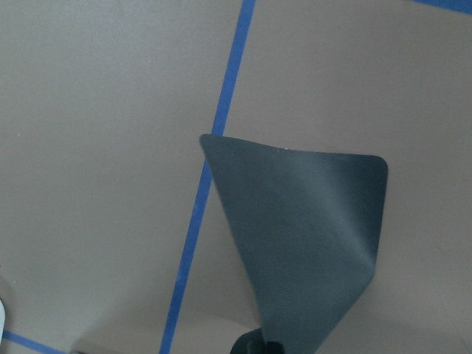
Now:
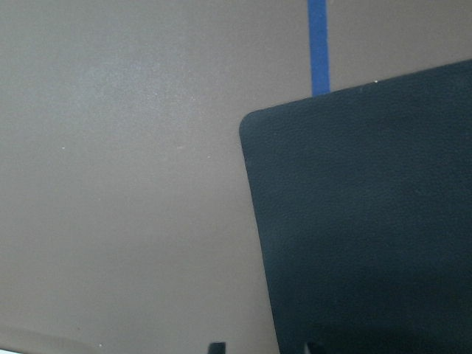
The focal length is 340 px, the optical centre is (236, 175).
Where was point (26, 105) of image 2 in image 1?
out of view
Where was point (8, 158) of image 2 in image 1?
out of view
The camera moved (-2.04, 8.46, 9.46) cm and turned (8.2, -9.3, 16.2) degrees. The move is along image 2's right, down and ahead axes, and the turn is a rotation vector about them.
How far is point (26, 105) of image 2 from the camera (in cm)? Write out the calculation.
Match in image 1: out of view, so can't triangulate
Depth by eye: about 24.4 cm
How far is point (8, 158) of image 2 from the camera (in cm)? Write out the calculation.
Match in image 1: out of view, so can't triangulate
Depth by eye: about 24.9 cm
